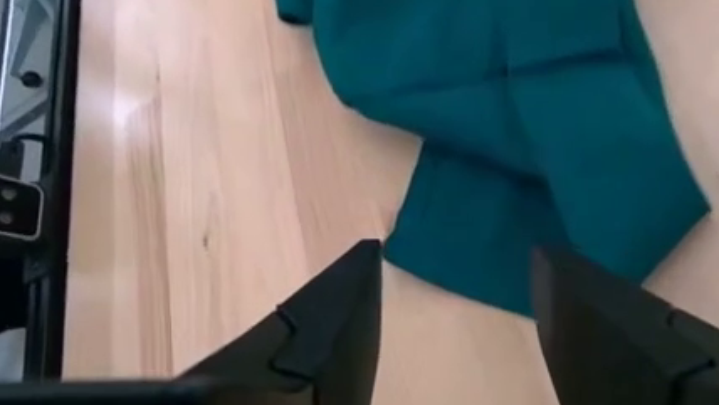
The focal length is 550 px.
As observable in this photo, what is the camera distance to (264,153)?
0.323m

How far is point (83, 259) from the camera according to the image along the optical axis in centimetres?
38.3

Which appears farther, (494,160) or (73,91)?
(73,91)

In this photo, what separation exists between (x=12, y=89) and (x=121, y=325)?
8.131 feet

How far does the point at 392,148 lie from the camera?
0.907 feet

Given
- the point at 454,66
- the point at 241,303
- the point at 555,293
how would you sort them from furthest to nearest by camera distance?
the point at 241,303, the point at 454,66, the point at 555,293

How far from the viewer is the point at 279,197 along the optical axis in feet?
1.007

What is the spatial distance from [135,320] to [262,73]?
0.166 metres

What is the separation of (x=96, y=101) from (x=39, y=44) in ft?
7.572

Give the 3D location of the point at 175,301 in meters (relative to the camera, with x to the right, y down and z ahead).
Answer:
(-0.103, 0.056, 0.325)

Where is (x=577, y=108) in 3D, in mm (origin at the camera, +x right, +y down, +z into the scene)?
(91, -39, 219)

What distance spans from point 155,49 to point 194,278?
7.54 inches

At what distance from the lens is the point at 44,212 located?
15.79 inches

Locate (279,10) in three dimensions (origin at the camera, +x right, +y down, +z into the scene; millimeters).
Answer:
(-48, -117, 332)

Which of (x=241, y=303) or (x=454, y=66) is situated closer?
(x=454, y=66)

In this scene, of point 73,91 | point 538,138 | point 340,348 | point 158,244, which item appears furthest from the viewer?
point 73,91

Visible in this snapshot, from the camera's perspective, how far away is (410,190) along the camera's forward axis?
262 mm

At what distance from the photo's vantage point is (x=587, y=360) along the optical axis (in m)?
0.080

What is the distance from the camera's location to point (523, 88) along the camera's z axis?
0.757 feet

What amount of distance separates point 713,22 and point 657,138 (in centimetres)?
6.0

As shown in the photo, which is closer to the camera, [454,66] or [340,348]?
[340,348]

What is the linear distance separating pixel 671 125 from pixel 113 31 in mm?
424

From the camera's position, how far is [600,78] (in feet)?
0.713
